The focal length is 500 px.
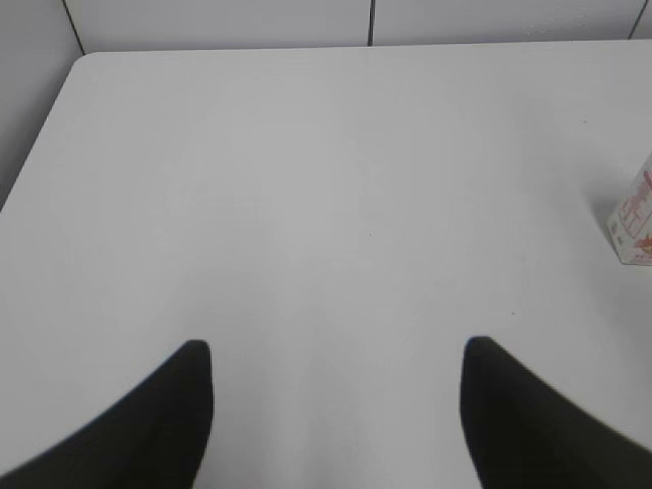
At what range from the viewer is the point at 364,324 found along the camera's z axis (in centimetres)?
39.9

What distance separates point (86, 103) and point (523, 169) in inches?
20.21

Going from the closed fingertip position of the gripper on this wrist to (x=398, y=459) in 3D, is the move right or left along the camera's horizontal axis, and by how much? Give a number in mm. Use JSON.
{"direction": "right", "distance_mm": 45}

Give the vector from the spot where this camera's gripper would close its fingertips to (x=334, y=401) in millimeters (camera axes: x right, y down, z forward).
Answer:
(3, 88, 237)

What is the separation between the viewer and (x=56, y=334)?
396 mm

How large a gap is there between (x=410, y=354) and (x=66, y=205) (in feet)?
1.172

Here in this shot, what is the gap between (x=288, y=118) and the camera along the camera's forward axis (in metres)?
0.590

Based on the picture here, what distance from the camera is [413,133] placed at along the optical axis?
0.566m

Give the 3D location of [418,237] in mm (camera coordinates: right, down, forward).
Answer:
(85, 9, 460)

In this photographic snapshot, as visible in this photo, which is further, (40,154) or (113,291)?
(40,154)

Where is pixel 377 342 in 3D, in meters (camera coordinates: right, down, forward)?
(0.040, 0.089, 0.388)

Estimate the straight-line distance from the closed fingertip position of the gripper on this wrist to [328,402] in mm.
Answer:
252

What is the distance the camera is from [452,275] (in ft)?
1.412

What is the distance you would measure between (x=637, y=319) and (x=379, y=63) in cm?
43.5

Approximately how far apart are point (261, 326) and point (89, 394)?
0.130 metres

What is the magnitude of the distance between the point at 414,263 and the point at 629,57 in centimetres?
47.4

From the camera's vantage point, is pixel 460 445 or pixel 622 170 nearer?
pixel 460 445

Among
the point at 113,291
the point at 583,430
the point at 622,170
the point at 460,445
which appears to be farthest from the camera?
the point at 622,170

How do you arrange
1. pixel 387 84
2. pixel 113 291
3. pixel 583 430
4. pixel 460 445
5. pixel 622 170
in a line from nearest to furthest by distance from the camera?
pixel 583 430 → pixel 460 445 → pixel 113 291 → pixel 622 170 → pixel 387 84

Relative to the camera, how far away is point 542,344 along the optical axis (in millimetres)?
386

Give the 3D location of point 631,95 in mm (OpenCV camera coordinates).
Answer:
(369, -161, 612)

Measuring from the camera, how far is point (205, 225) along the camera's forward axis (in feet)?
1.556

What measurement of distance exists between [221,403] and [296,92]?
40.1 cm

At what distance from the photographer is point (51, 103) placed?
2.123 ft

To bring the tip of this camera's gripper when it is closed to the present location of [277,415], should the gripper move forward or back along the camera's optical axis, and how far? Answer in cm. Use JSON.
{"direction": "forward", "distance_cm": 23.1}

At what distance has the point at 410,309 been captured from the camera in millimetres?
408

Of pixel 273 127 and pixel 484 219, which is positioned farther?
pixel 273 127
